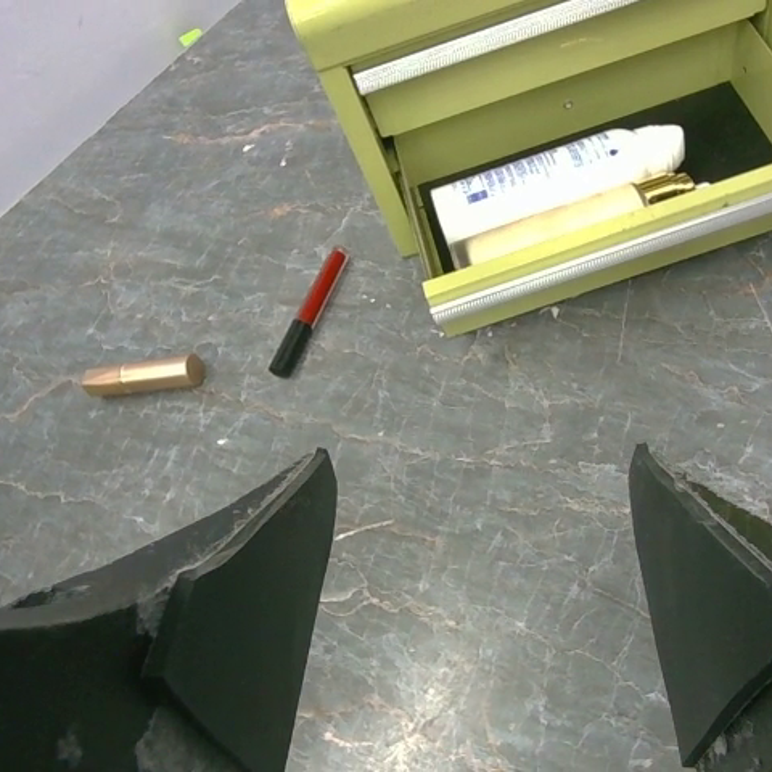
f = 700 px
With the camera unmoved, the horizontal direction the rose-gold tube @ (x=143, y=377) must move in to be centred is right.
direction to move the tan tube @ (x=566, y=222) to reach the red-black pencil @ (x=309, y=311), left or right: left
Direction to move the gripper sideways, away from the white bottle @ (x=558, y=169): left.
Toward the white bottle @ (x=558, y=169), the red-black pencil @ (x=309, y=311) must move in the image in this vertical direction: up.
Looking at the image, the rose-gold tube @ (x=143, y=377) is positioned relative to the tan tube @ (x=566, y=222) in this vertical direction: down.
